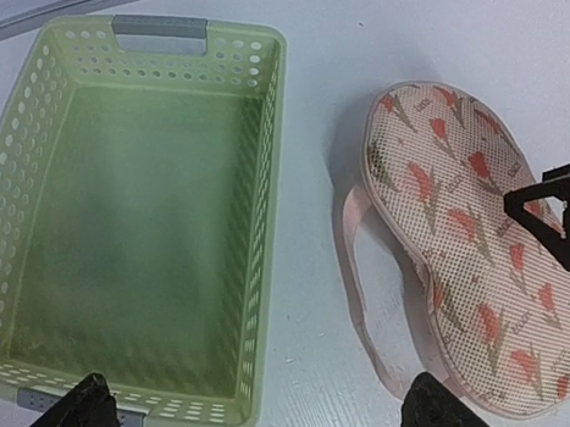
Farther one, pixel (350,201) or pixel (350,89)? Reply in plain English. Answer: I'd go with pixel (350,89).
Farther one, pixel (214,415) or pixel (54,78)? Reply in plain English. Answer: I'd go with pixel (54,78).
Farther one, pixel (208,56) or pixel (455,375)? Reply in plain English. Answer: I'd go with pixel (208,56).
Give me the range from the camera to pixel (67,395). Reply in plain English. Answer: It's about 78 mm away.
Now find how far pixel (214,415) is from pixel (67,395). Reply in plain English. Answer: The distance is about 181 mm.
